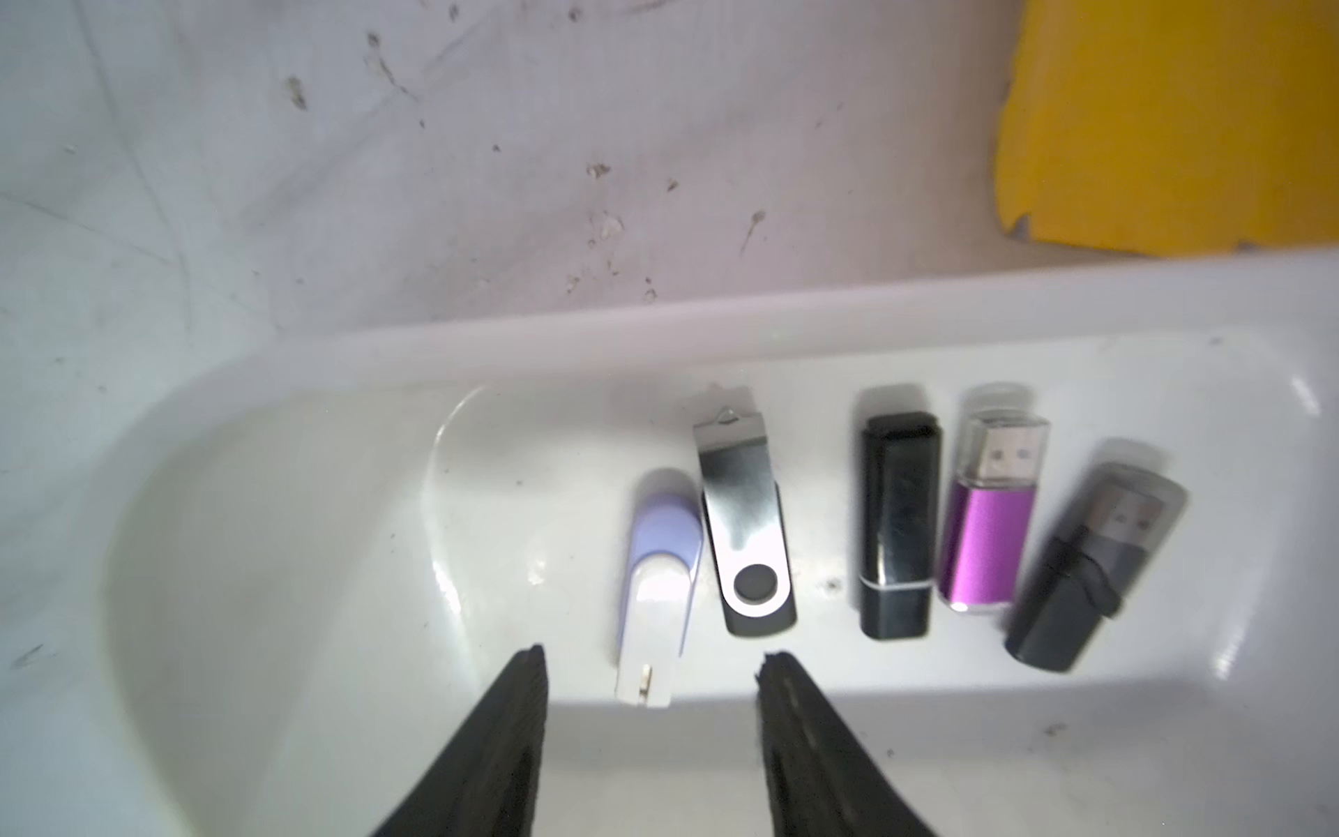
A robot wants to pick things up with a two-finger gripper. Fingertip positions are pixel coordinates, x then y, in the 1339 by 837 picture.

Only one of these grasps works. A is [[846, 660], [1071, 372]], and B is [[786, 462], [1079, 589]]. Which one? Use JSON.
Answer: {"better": "A", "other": "blocked"}

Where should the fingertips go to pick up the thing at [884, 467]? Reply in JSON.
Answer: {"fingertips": [[920, 373], [926, 642]]}

